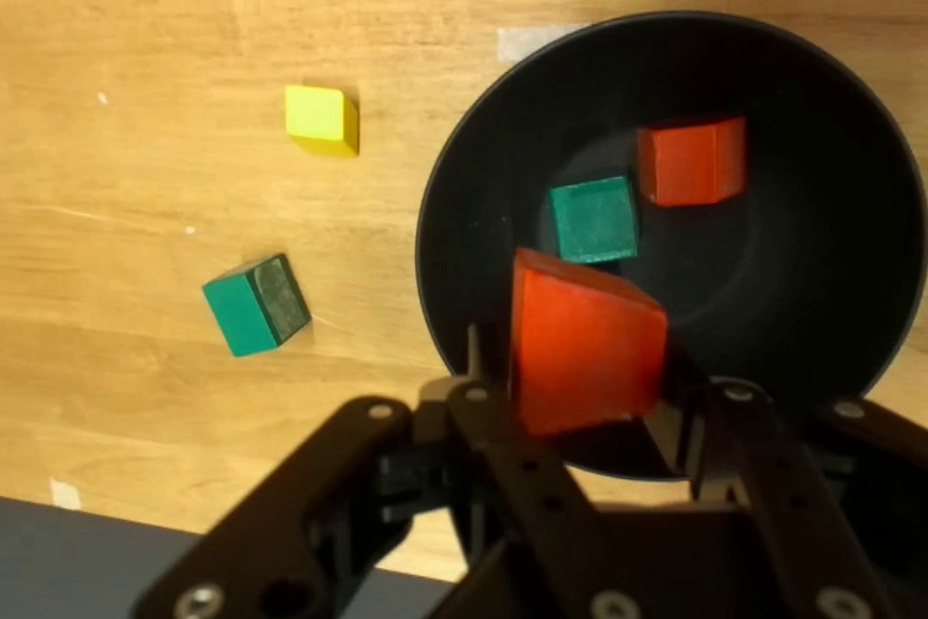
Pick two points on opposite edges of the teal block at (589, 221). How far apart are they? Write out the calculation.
Actual span ≈ 3.3 cm
Opposite edges: (553, 227), (637, 215)
Apparent span = √((637 - 553)² + (227 - 215)²) = 85 px
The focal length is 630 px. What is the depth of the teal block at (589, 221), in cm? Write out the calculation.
Depth = focal length × actual span / apparent span = 630 × 3.3 / 85 = 24.5 cm
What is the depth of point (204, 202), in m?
0.33
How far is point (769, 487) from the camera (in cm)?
9.1
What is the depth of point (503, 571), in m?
0.08
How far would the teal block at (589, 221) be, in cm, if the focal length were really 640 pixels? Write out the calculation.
Depth = focal length × actual span / apparent span = 640 × 3.3 / 85 = 24.8 cm
